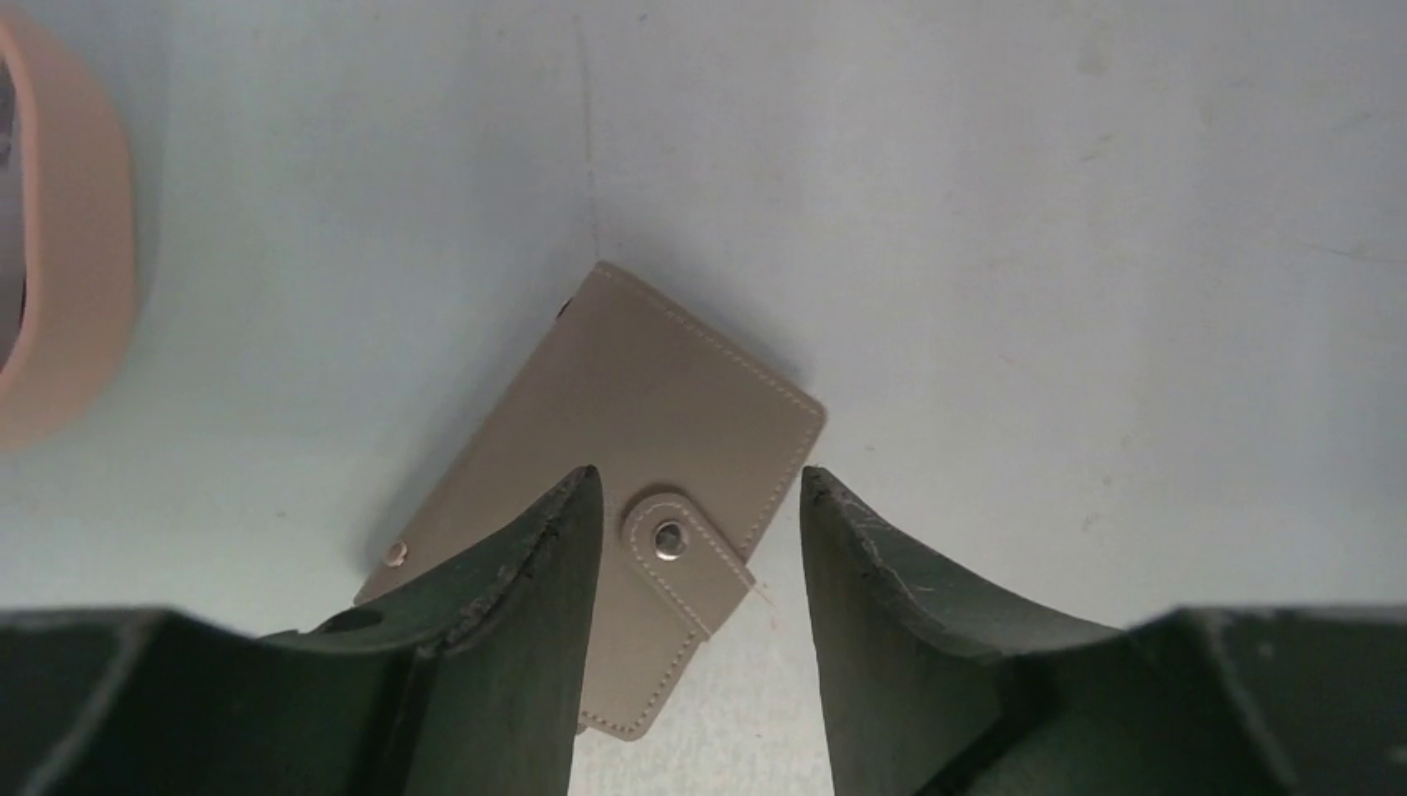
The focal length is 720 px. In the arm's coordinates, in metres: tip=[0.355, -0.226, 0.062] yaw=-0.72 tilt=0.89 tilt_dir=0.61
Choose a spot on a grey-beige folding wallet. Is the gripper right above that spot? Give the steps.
Grey-beige folding wallet: at (662, 415)
Where the gripper would land: (661, 466)
Error right in the picture ≈ 0.000 m
Error up in the picture ≈ 0.013 m
Picture right, in the arm's axes = (cos(yaw), sin(yaw)) = (cos(-0.72), sin(-0.72)) = (0.752, -0.659)
Picture up, in the arm's axes = (-sin(yaw), cos(yaw)) = (0.659, 0.752)
Move = error right * picture right + error up * picture up = 0.000 * (0.752, -0.659) + 0.013 * (0.659, 0.752) = (0.009, 0.010) m
Target = tip + move = (0.355, -0.226) + (0.009, 0.010) = (0.364, -0.216) m
Length of the move = sqrt(0.009^2 + 0.010^2) = 0.013 m
Lined up (within 0.02 m)? 0.013 < 0.02, so yes
